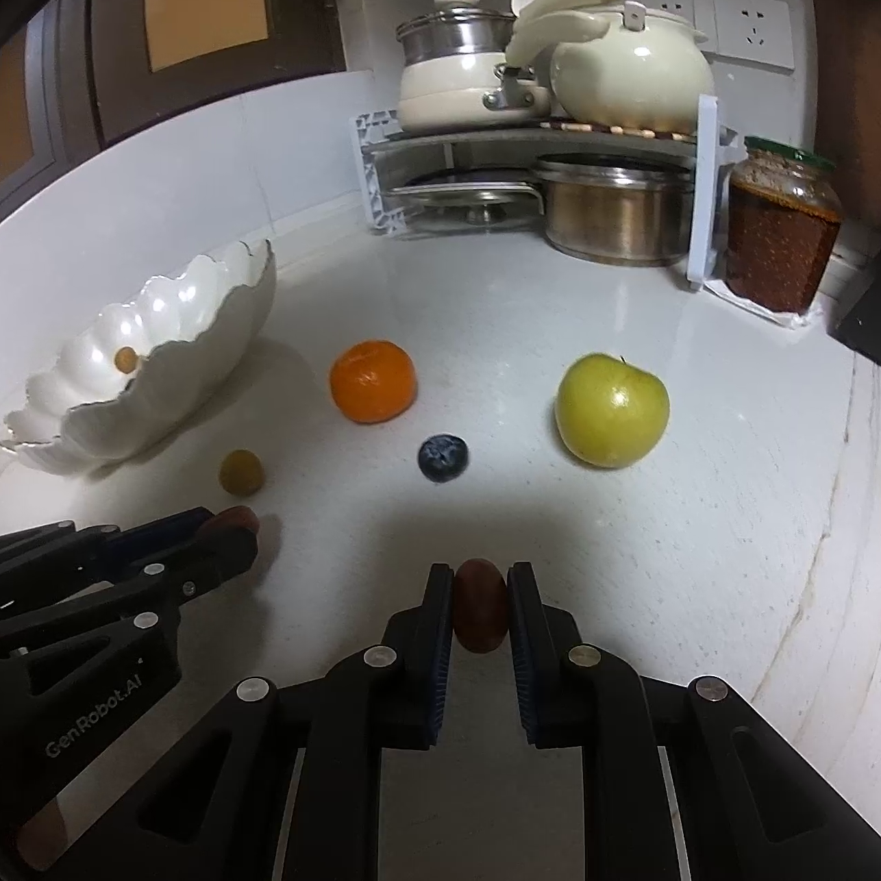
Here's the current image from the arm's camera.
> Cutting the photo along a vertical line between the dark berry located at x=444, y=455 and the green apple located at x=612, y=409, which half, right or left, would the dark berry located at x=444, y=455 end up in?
Left
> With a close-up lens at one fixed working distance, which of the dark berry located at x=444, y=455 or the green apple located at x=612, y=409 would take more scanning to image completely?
The green apple
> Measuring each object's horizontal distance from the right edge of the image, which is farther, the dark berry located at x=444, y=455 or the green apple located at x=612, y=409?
The dark berry
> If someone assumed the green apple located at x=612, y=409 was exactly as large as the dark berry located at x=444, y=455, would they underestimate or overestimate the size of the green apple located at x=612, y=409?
Underestimate
